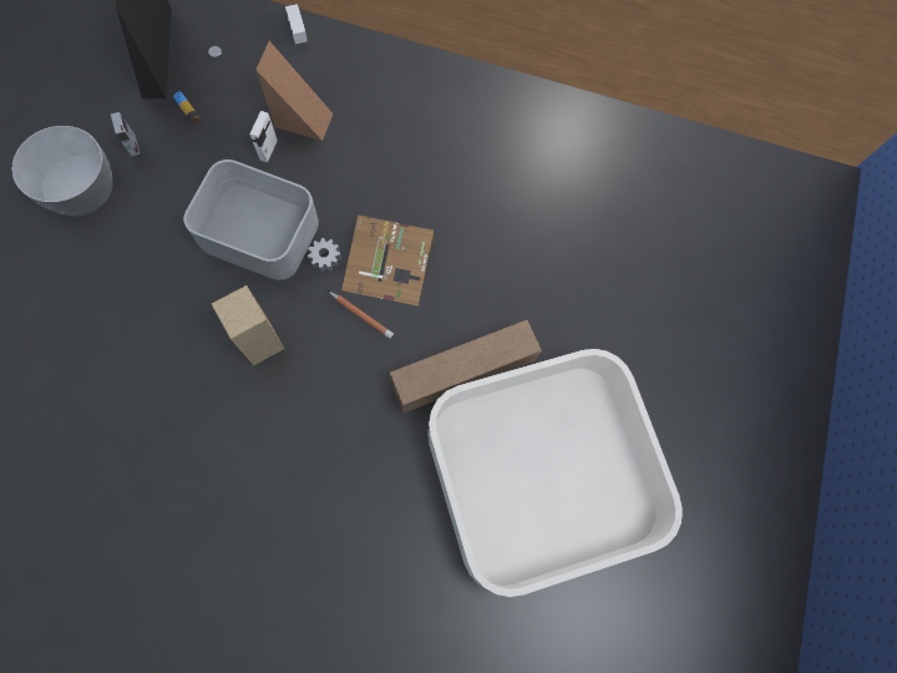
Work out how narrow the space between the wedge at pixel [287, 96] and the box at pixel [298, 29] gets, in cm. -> 9.8 cm
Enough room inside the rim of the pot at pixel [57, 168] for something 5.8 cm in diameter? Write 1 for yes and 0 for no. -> 1
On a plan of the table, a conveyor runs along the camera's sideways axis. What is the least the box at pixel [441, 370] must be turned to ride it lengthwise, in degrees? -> 22 deg
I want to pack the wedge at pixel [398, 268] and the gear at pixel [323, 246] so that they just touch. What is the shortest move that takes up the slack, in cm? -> 1.1 cm
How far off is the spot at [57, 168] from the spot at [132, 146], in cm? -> 10.8 cm
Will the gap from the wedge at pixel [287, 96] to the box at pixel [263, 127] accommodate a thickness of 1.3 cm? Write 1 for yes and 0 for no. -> 1
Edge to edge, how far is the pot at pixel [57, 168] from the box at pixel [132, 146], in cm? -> 2.5 cm
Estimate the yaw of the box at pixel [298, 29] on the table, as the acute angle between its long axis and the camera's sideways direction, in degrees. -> 73 deg
